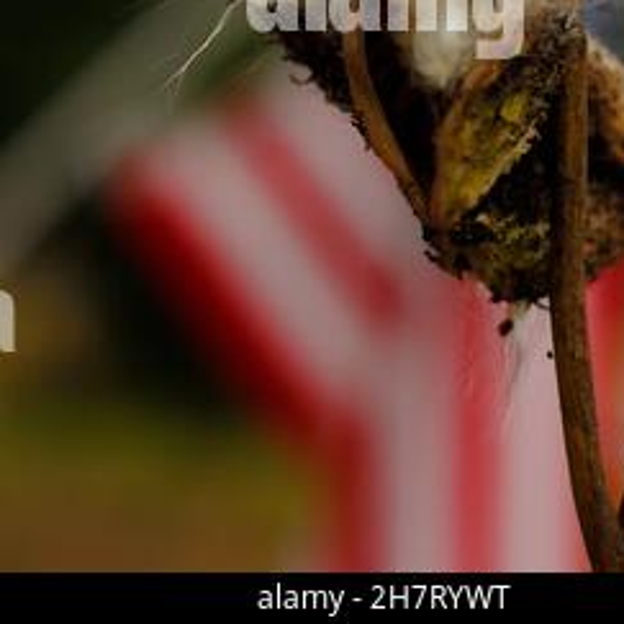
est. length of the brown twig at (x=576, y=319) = 73 mm
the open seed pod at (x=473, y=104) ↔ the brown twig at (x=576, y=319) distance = 34 mm
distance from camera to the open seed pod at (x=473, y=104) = 388 mm
